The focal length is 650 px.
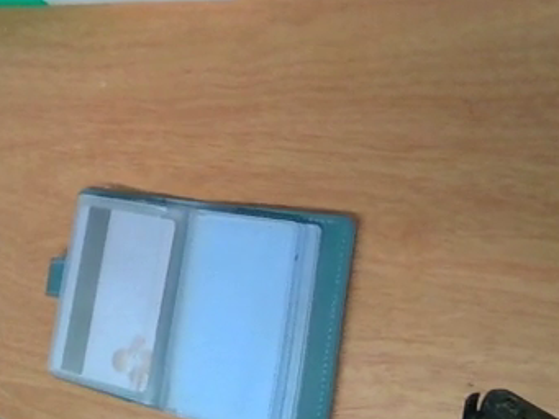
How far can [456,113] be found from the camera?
27.7 centimetres

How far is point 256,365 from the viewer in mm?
282

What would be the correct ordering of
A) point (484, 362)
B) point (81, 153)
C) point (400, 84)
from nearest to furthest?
1. point (484, 362)
2. point (400, 84)
3. point (81, 153)

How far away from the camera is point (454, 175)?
27.4 cm

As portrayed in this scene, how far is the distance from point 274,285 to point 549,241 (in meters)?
0.109

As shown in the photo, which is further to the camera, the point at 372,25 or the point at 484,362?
the point at 372,25

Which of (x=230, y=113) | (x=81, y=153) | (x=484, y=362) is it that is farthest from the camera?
(x=81, y=153)

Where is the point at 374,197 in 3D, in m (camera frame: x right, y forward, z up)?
(0.040, 0.285, 0.005)

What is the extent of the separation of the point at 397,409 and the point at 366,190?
0.092 m

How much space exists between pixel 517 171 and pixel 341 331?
0.313 ft

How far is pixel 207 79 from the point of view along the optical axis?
12.92 inches

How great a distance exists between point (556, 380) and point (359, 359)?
0.073 m

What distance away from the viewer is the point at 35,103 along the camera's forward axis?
0.375m

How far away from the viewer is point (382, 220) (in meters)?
0.283

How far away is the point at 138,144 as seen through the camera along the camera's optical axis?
1.115ft

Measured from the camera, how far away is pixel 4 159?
379 mm

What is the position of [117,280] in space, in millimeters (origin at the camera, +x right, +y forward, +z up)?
(-81, 316, -36)

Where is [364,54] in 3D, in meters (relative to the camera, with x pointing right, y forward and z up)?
(0.038, 0.297, 0.070)

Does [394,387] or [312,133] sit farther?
[312,133]

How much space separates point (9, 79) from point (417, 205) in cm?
26.4

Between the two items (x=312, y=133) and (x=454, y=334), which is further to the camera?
(x=312, y=133)

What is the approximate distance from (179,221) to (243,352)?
71 millimetres

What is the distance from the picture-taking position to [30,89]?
0.379 m
